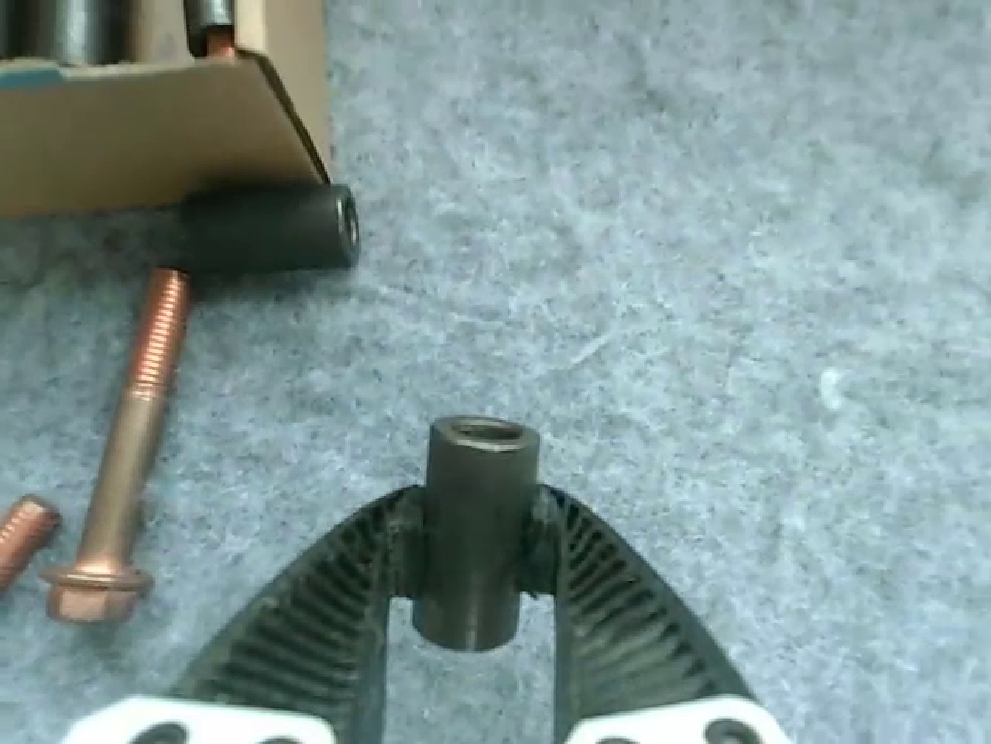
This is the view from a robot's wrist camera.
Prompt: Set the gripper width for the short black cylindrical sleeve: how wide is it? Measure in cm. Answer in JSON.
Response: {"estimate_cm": 1.6}

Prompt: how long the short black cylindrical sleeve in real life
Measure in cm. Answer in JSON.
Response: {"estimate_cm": 3.7}

